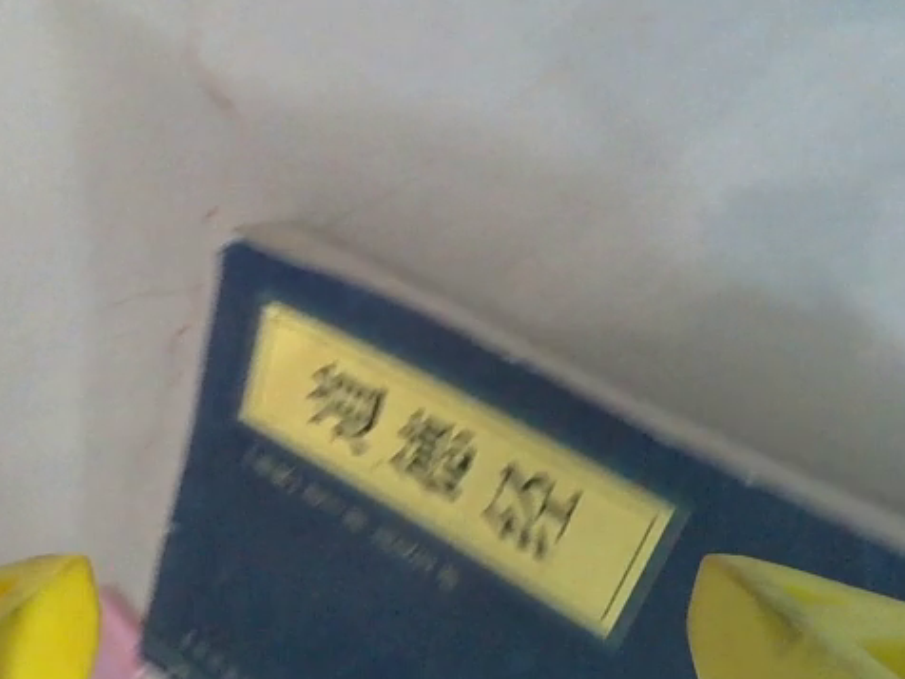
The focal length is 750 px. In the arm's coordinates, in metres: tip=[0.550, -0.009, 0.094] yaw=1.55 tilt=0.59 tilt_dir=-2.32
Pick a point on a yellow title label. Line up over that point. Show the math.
Yellow title label: at (455, 489)
Spot straight below the gripper: (520, 482)
Offset right in the image ≈ -0.014 m
Offset up in the image ≈ -0.004 m
Image right, in the arm's axes = (cos(yaw), sin(yaw)) = (cos(1.55), sin(1.55)) = (0.021, 1.000)
Image up, in the arm's axes = (-sin(yaw), cos(yaw)) = (-1.000, 0.021)
Move = offset right * image right + offset up * image up = -0.014 * (0.021, 1.000) + (-0.004) * (-1.000, 0.021) = (0.004, -0.014) m
Target = tip + move = (0.550, -0.009) + (0.004, -0.014) = (0.554, -0.023) m
Length of the move = sqrt(0.004^2 + (-0.014)^2) = 0.015 m
Already lined up (within 0.02 m)? 0.015 < 0.02, so yes
